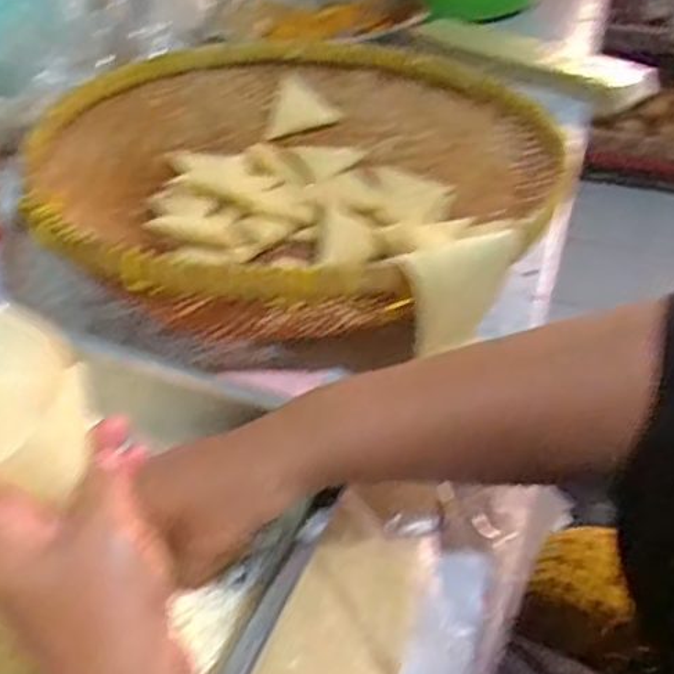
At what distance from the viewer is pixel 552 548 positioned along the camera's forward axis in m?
0.668

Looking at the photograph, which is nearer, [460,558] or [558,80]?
[460,558]

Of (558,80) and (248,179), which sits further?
(558,80)

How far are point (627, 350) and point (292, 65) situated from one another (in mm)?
539

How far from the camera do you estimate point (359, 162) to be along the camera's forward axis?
793mm

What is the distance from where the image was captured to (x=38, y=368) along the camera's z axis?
302 mm

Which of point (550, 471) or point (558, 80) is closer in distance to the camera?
point (550, 471)

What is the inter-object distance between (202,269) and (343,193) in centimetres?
23.3

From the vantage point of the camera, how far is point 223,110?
79.3 cm

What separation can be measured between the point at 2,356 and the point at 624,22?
199.1 centimetres

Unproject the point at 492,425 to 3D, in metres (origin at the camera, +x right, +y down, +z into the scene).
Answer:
(0.070, 0.041, 0.370)

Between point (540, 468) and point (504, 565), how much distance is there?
10.5cm

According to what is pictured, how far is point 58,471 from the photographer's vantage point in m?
0.290

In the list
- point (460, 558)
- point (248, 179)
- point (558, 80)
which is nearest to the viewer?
point (460, 558)

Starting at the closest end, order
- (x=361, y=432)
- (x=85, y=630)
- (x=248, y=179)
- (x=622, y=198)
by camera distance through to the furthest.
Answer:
(x=85, y=630), (x=361, y=432), (x=248, y=179), (x=622, y=198)

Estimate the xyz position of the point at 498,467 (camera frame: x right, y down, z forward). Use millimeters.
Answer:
(76, 62, 384)

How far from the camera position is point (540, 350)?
0.373 m

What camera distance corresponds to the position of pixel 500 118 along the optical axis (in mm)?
724

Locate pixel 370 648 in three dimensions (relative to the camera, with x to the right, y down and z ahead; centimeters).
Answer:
(1.5, 15.1, 38.4)

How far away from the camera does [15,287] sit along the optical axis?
659 millimetres

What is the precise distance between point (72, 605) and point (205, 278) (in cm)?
27.4

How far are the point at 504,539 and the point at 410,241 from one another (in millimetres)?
255

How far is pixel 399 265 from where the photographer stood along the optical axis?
48.2 cm
